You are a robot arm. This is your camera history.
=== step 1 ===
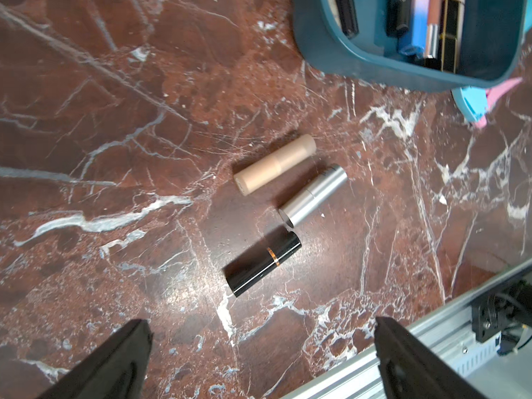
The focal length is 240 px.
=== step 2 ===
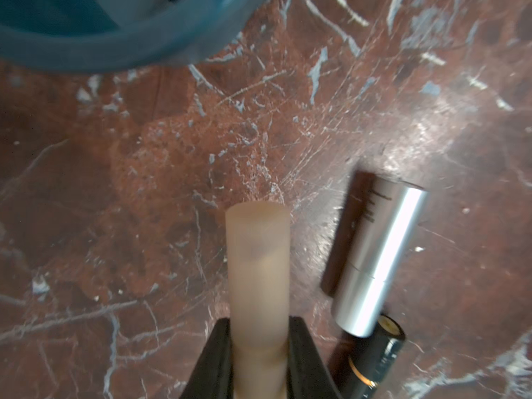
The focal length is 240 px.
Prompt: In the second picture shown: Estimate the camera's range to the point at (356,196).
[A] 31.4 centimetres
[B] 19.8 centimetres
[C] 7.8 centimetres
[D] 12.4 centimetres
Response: [D] 12.4 centimetres

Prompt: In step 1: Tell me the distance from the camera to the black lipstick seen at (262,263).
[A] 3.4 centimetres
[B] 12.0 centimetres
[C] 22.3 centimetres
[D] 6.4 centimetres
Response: [C] 22.3 centimetres

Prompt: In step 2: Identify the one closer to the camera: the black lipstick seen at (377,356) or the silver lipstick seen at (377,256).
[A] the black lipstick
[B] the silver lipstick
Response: [B] the silver lipstick

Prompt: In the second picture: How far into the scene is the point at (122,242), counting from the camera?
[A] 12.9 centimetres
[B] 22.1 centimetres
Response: [A] 12.9 centimetres

